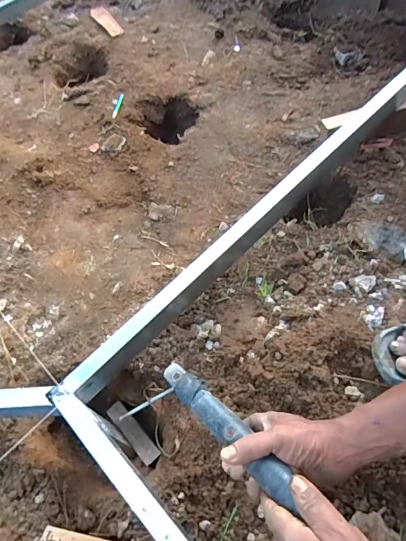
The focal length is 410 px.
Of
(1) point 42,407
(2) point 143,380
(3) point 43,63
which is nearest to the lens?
(1) point 42,407

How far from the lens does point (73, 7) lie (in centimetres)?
146.9

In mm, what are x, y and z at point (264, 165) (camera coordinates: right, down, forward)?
(145, -249, 974)

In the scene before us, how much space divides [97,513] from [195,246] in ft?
1.639

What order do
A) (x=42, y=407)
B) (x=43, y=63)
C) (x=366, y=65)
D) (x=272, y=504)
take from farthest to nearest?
(x=43, y=63) > (x=366, y=65) > (x=42, y=407) > (x=272, y=504)

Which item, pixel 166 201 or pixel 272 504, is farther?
pixel 166 201

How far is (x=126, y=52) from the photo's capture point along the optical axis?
127.3 cm

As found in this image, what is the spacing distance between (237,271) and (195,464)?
1.137ft

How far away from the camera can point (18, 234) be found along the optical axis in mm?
940

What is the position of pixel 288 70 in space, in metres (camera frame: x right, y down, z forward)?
(0.237, -0.552, 1.131)

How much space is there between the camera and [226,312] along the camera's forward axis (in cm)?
74.4

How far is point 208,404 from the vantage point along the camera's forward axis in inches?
20.20

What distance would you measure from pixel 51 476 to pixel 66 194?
0.625m

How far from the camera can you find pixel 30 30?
1.475 m

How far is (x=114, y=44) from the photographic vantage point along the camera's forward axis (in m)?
1.296

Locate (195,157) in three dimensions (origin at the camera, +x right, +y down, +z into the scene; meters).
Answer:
(-0.019, -0.278, 1.009)

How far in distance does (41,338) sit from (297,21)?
1247 millimetres

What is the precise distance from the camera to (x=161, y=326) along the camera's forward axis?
742 mm

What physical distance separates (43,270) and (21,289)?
0.191ft

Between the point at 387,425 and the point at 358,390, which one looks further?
the point at 358,390

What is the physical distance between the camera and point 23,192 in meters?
1.011

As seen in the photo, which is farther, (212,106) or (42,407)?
(212,106)

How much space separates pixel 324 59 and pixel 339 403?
3.079 ft
